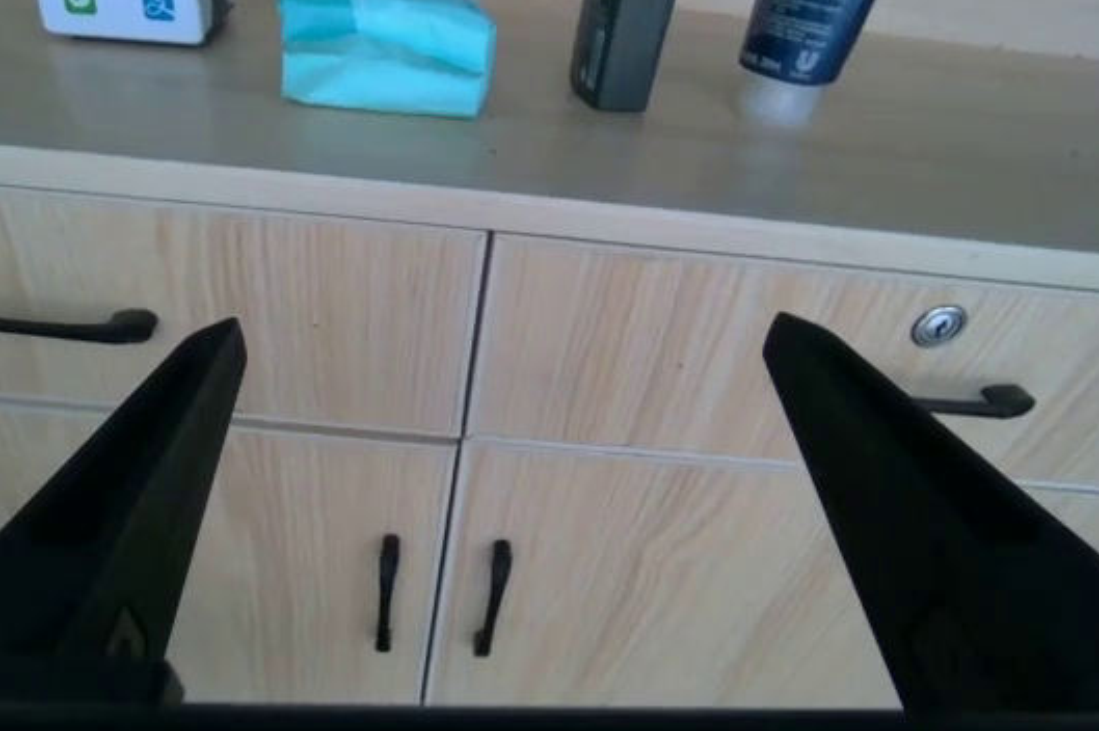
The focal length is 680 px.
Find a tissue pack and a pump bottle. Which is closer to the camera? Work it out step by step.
Tissue pack: at (385, 42), depth: about 34.2 cm
Pump bottle: at (626, 42), depth: about 38.3 cm
Compare the depths: 34.2 < 38.3
Closer: tissue pack
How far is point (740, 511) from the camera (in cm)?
43.6
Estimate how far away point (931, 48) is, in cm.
60.5
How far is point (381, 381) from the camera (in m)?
0.371
